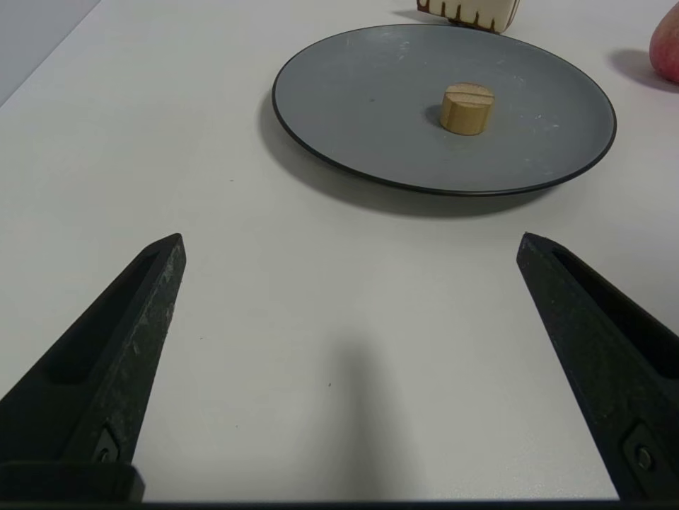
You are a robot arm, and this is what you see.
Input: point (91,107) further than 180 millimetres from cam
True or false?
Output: True.
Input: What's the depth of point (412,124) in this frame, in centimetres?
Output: It's 31.4 centimetres away.
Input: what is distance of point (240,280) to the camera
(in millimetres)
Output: Around 225 millimetres.
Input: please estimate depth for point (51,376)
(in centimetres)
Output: Its depth is about 7.2 centimetres.
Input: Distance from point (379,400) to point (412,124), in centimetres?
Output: About 19.8 centimetres.
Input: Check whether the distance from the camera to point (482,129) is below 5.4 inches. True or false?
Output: False.
